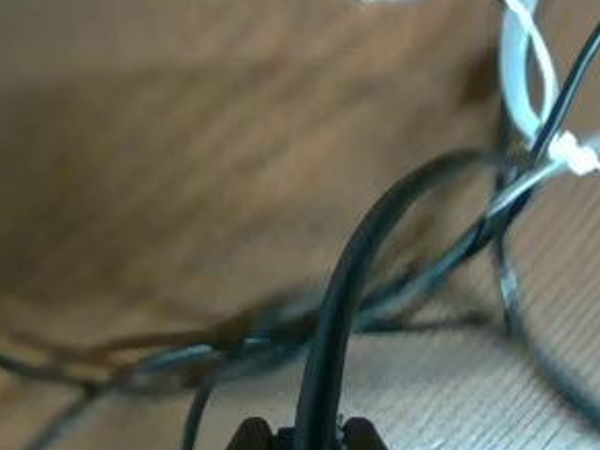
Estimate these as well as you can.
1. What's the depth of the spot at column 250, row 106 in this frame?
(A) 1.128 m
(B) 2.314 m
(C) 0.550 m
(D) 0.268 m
D
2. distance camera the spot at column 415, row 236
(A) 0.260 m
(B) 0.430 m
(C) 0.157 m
A
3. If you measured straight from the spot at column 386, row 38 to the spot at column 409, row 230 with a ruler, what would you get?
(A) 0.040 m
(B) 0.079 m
B
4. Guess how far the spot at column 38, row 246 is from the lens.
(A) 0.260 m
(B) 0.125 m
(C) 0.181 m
A
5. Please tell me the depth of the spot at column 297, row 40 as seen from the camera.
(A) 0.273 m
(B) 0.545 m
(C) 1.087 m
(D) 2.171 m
A
